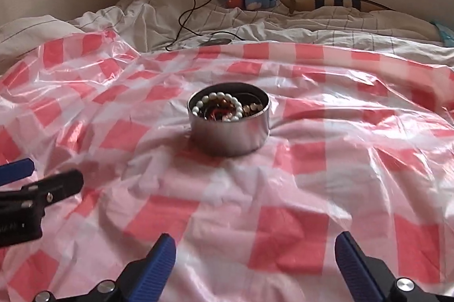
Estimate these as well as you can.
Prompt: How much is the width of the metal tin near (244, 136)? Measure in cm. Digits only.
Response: 8.9

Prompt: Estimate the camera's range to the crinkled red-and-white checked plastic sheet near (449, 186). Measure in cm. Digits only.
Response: 19.4

